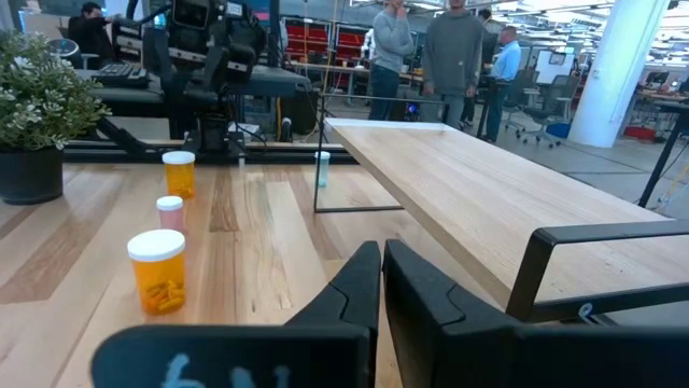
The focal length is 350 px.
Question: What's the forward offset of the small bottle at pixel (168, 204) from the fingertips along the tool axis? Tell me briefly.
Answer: Approx. 10.5 inches.

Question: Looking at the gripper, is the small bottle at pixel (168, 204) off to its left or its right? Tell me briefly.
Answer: left

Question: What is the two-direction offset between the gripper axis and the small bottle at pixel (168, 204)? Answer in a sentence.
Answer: Move the gripper 8.4 inches left and 3.5 inches down.

